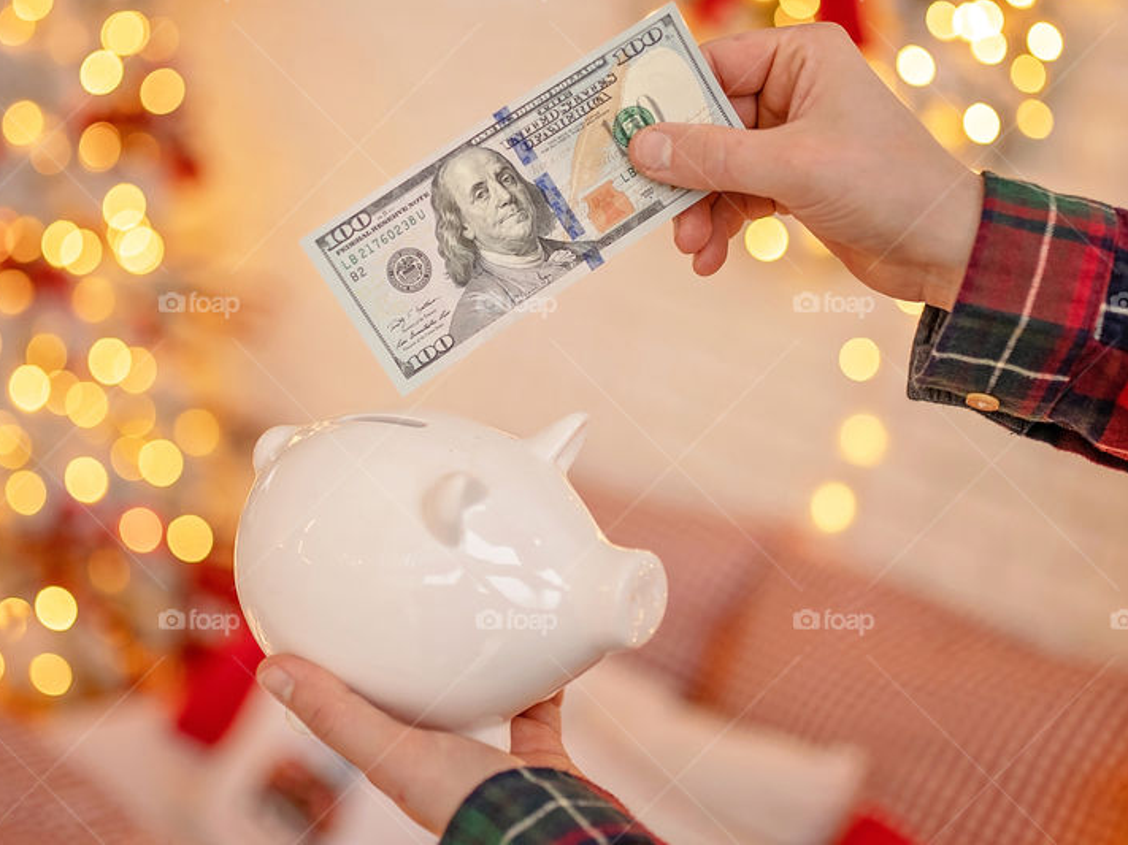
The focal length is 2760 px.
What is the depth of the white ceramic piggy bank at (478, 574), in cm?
80.7
